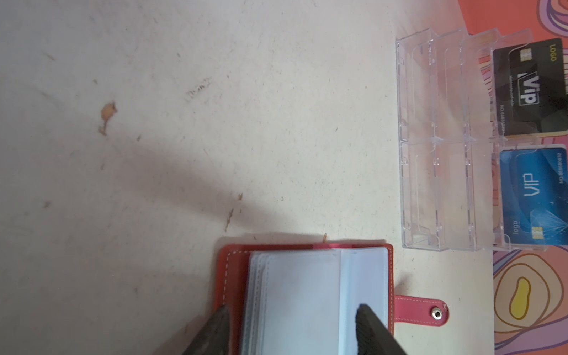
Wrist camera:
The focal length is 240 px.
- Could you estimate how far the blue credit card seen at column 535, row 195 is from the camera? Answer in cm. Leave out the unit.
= 22
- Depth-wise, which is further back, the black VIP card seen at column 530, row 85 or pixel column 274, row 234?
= black VIP card seen at column 530, row 85
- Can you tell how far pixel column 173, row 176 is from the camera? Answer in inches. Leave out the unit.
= 4
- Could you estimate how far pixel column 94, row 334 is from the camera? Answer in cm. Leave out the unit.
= 8
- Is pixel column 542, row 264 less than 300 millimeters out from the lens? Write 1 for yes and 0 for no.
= 0
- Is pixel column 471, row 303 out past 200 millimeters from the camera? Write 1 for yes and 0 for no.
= 1
